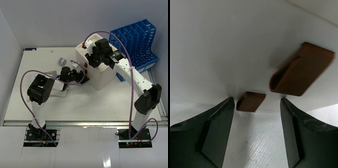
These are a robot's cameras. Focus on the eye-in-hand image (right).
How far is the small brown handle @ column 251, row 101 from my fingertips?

The straight-line distance between the gripper tips and the small brown handle @ column 251, row 101 is 0.5 inches.

